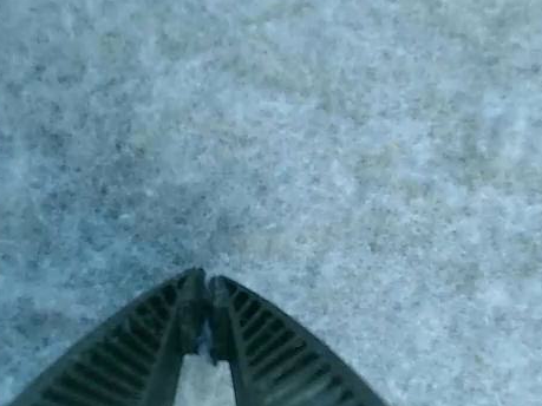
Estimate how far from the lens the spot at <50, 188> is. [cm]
12.9 centimetres from the camera.
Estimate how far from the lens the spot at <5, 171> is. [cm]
12.8 centimetres from the camera.
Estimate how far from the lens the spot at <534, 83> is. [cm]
14.8 centimetres from the camera.
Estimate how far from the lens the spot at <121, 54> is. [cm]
13.4 centimetres from the camera.
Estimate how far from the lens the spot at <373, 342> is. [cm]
13.7 centimetres from the camera.
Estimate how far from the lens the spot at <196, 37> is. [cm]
13.7 centimetres from the camera.
